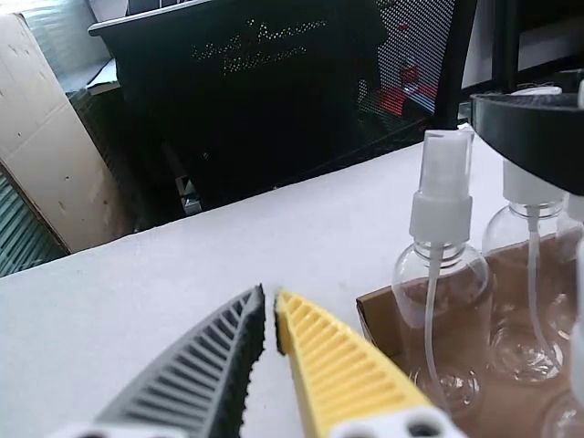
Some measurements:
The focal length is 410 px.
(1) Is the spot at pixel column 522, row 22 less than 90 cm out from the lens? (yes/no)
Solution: No.
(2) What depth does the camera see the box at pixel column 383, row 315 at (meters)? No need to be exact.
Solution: 0.24 m.
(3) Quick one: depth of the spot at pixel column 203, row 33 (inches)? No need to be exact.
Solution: 20 in.
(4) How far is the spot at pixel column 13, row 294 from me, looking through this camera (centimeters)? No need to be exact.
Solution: 44 cm.
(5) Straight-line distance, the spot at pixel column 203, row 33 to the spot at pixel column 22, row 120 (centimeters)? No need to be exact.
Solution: 79 cm.
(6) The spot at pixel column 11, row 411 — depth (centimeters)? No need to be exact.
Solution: 30 cm.
